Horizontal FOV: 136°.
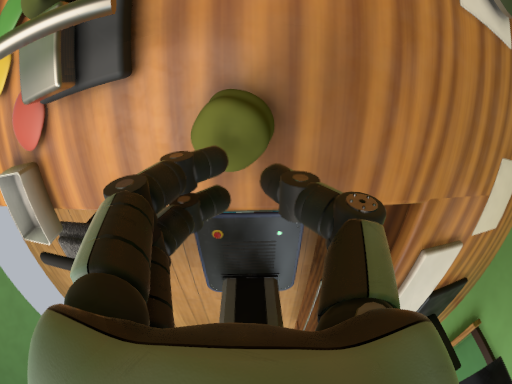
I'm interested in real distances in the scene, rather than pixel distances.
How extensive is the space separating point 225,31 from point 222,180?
0.178m

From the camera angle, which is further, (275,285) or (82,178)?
(275,285)

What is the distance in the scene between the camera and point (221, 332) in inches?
1.28

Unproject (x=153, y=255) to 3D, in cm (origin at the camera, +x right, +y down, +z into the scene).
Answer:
(-4.9, 3.0, 9.1)

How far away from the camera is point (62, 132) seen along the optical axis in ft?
0.722

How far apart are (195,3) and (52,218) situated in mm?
419

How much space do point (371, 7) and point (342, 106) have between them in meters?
0.140

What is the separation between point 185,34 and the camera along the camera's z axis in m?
0.182

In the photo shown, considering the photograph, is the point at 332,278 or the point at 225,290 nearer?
the point at 332,278

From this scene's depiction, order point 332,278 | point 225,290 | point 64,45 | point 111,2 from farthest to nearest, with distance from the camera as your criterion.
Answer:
point 225,290, point 64,45, point 111,2, point 332,278

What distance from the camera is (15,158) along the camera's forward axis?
8.91 inches

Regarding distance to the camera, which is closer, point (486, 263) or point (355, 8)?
point (355, 8)

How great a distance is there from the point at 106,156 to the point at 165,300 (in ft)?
0.841

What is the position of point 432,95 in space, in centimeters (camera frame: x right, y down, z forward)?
(25.2, -13.8, 21.2)

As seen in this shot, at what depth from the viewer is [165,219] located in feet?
0.380

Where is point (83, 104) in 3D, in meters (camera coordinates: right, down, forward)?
(-0.231, -0.117, 0.207)

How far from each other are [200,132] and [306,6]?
184 mm

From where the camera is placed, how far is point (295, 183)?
0.120 m

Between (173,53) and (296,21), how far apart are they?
13.9cm

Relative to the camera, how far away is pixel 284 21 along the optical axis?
18.0 centimetres

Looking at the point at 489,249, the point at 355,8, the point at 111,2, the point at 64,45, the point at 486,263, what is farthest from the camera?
the point at 486,263

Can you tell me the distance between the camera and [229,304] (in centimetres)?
89.1

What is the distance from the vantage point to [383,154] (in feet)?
0.839
